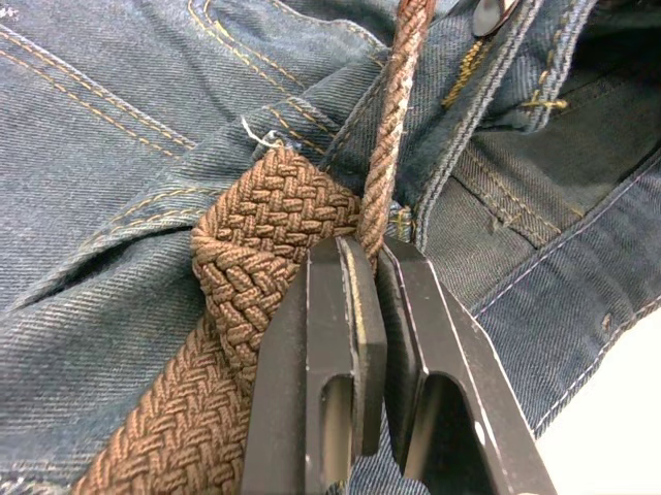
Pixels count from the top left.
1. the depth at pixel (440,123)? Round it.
11 cm
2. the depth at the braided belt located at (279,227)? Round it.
10 cm
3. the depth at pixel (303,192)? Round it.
10 cm
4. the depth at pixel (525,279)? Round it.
14 cm
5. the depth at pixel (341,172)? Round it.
11 cm
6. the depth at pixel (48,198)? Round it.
13 cm
